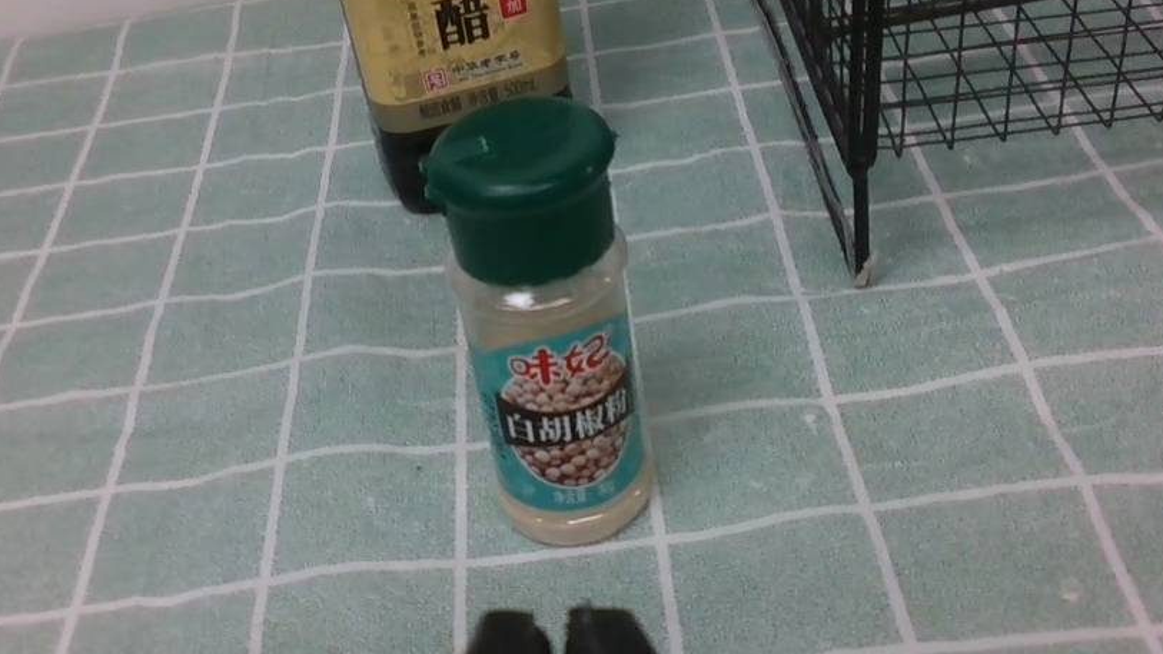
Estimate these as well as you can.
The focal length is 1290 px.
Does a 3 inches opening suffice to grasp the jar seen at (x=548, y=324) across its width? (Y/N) Y
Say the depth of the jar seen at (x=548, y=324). Roughly 26.7 centimetres.
